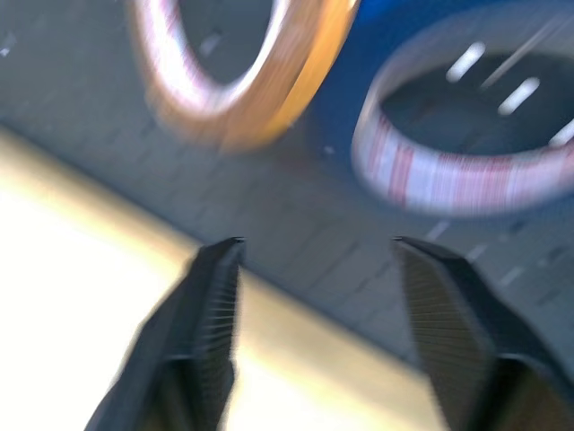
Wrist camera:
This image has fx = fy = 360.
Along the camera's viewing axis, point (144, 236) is 26 cm out.
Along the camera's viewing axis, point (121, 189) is 27 cm out.
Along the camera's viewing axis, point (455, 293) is 7 cm out.
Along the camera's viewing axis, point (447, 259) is 8 cm out.
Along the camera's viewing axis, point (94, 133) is 25 cm out.
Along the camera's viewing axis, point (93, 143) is 26 cm out.
